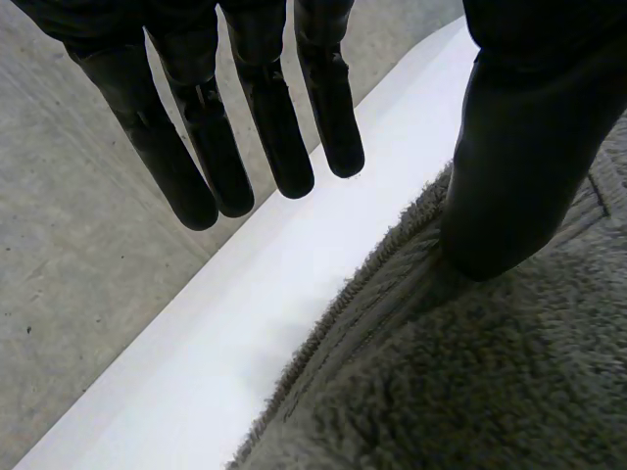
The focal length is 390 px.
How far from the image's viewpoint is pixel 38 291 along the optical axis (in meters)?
0.457

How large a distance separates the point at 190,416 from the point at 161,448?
0.026 meters

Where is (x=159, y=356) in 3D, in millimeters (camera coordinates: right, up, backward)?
(-158, -121, -390)

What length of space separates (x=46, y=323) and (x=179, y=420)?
11.88 inches

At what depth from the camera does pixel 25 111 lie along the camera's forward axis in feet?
1.494

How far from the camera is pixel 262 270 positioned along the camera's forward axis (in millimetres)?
389

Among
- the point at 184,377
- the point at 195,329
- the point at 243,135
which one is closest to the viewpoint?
the point at 184,377

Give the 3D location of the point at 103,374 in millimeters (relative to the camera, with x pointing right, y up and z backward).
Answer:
(-267, -172, -482)

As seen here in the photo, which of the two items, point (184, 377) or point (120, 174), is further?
point (120, 174)

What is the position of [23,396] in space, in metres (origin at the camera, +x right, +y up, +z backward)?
(-0.340, -0.185, -0.445)

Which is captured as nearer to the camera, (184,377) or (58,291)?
(184,377)

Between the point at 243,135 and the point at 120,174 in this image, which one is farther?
the point at 243,135

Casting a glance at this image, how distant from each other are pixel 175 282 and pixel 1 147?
10.14 inches

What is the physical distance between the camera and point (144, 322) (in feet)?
1.697

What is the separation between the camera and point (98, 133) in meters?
0.496

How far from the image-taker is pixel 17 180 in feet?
1.471

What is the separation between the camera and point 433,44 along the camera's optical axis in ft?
2.312

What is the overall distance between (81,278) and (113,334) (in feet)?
0.270

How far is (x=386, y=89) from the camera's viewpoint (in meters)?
0.685

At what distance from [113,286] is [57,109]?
0.232 metres

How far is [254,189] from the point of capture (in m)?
0.614

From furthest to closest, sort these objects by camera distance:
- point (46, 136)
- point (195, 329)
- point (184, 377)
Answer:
point (46, 136) > point (195, 329) > point (184, 377)

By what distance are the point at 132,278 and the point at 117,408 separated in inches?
7.75
